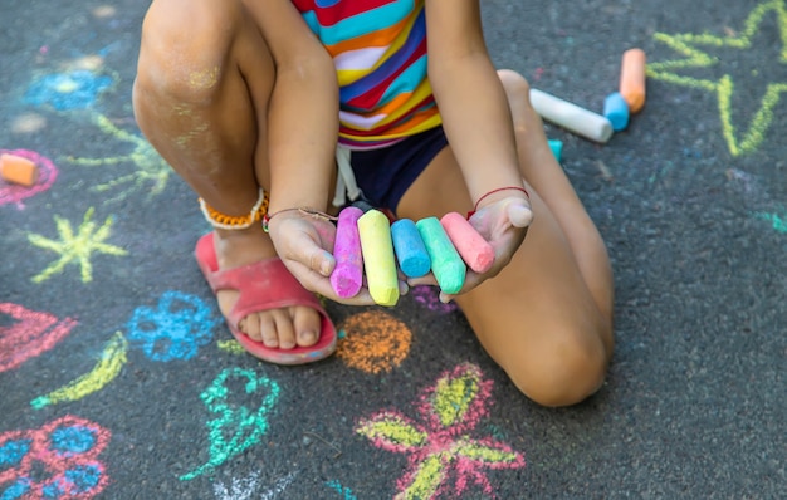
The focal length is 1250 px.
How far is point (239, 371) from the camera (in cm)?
117.6
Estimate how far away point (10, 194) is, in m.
1.363
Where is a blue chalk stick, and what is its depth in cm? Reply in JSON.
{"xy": [410, 249], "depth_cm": 96.1}
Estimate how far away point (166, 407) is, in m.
1.146
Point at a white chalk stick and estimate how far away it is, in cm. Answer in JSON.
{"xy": [571, 117], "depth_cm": 141.2}
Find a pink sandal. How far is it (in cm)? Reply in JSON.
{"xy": [264, 297], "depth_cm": 119.9}
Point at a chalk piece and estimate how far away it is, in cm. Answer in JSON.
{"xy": [379, 258], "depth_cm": 96.1}
